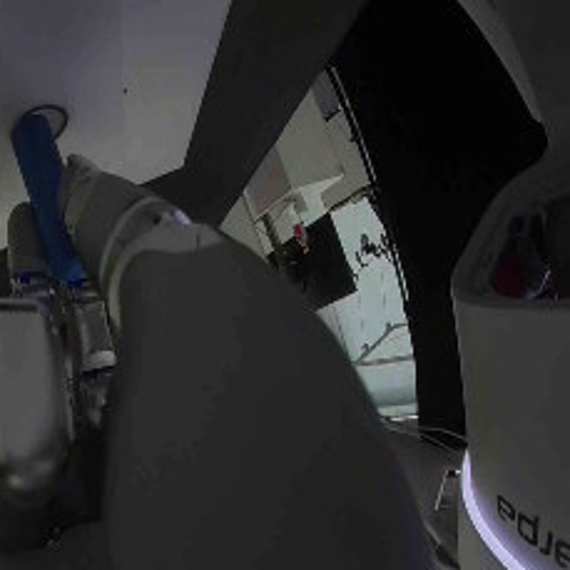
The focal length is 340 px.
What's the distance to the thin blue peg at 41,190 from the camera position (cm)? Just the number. 10.2
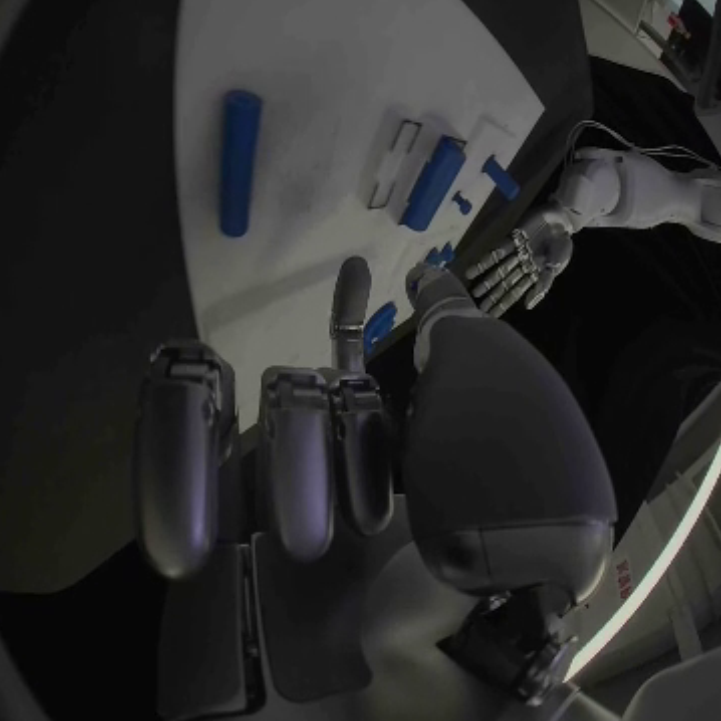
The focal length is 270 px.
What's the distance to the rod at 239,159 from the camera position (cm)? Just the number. 8.3
